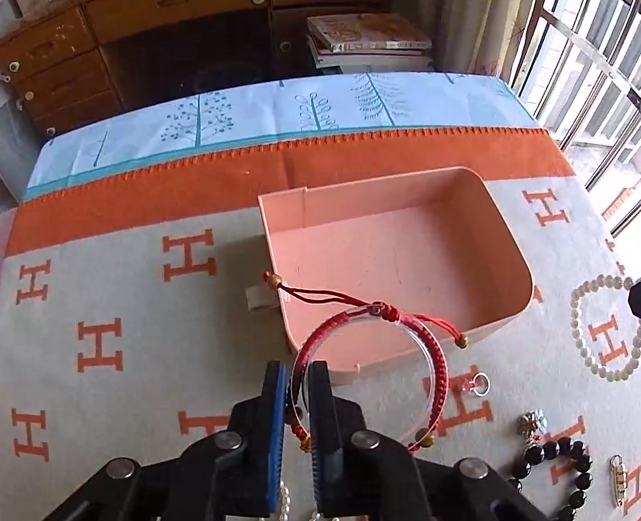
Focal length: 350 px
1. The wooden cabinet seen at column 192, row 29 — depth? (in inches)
It's about 32.1 inches away.
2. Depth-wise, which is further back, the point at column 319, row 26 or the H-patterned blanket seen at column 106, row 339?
My answer is the point at column 319, row 26.
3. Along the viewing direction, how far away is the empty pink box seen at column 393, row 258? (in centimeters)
Roughly 27.6 centimeters from the viewpoint.
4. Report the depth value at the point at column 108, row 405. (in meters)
The camera is 0.215 meters from the point at column 108, row 405.
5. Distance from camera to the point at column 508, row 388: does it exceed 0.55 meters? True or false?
false
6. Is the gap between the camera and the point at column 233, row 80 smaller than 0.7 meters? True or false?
false
